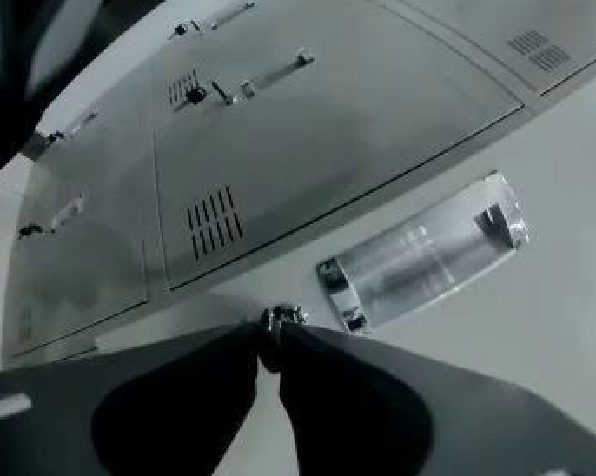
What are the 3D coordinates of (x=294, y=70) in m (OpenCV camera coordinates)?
(-0.002, -0.224, 0.310)

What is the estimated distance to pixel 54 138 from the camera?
20.49 inches

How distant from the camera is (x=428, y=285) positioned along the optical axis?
12.9 centimetres

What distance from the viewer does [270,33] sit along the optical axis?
1.163 ft

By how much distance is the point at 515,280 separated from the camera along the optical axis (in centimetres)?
18.2

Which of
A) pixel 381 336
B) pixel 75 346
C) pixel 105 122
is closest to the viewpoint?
pixel 381 336

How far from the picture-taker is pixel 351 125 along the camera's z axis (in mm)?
259

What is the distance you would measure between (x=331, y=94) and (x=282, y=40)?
16.2 centimetres

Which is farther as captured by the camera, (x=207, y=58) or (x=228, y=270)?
(x=207, y=58)

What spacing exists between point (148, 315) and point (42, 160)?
666 millimetres

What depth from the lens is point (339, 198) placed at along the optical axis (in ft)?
0.792

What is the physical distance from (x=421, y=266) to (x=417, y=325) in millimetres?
94

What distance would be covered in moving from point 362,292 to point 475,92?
0.836 ft

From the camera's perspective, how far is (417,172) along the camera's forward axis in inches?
8.92

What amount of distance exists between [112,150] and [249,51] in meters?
0.300

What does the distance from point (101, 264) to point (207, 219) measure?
0.183 metres

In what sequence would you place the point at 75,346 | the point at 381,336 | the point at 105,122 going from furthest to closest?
the point at 105,122 → the point at 75,346 → the point at 381,336

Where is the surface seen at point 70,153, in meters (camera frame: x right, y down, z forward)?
(-0.518, -0.182, 0.453)

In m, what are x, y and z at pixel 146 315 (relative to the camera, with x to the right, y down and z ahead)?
(-0.165, 0.089, 0.262)

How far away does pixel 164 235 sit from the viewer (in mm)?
289

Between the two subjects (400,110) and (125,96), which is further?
(125,96)

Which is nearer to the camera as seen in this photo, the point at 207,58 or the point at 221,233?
the point at 221,233

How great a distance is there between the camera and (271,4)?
38.9cm
